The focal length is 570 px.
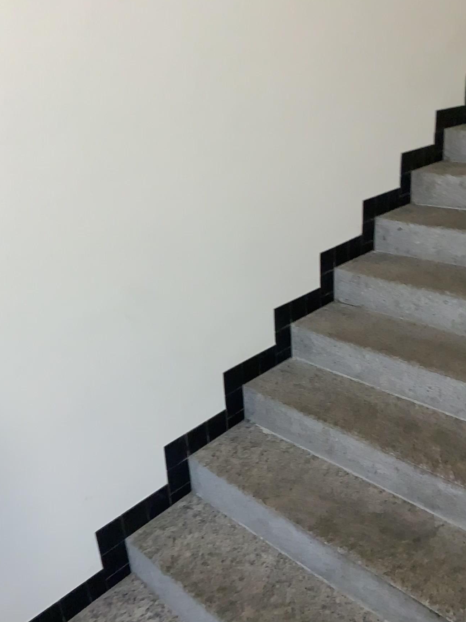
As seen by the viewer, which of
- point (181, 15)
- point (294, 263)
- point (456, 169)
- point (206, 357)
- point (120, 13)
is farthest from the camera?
point (456, 169)

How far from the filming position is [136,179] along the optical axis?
5.34 ft

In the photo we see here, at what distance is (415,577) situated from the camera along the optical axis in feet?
4.94

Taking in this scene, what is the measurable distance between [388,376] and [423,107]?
1.40m

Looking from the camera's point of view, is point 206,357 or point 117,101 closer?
point 117,101

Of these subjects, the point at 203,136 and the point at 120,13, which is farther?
the point at 203,136

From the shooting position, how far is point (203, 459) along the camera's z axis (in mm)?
2046

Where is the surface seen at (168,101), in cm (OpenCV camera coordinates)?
(-19, -60, 164)

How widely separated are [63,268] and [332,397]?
1065 mm

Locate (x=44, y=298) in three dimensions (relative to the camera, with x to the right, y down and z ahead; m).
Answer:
(-0.50, -0.03, 1.50)

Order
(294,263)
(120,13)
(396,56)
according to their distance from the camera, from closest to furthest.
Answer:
(120,13) → (294,263) → (396,56)

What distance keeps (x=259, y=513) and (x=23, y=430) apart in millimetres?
782

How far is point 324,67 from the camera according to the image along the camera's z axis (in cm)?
210

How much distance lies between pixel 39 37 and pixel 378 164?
1.62 metres

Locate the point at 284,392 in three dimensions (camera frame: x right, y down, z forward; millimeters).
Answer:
(189, 301, 2121)

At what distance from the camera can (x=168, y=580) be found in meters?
1.77

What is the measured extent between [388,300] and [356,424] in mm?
604

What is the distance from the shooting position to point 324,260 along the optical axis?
2393 mm

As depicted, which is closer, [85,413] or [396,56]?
[85,413]

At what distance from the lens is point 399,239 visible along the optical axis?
2497 millimetres

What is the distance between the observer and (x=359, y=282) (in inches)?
92.7

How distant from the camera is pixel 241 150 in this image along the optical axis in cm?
190

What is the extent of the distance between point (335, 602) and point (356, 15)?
202cm
